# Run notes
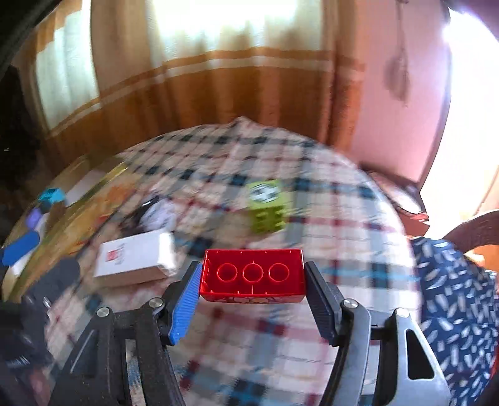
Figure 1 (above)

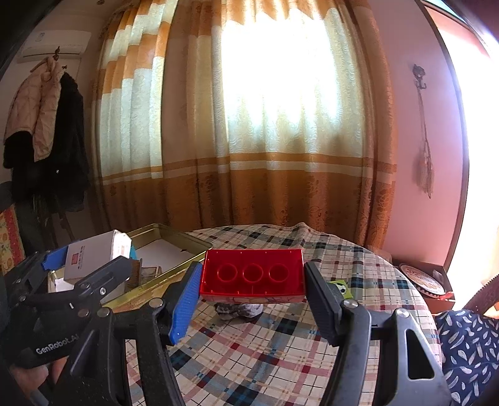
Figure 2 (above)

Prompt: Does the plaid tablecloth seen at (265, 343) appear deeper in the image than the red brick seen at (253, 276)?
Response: yes

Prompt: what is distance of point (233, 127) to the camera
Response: 688 millimeters

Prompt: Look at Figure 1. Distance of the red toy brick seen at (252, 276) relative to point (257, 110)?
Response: 566 millimeters

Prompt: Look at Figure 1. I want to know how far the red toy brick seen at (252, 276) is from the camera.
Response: 111 millimeters

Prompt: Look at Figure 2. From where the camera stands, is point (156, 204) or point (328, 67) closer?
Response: point (328, 67)

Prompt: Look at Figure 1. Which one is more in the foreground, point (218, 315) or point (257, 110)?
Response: point (218, 315)

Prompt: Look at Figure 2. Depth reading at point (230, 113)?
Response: 683 millimeters

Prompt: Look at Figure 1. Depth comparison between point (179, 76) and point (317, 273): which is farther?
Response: point (179, 76)

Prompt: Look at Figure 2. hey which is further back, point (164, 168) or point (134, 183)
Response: point (134, 183)

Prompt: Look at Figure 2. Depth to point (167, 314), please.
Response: 68 millimeters

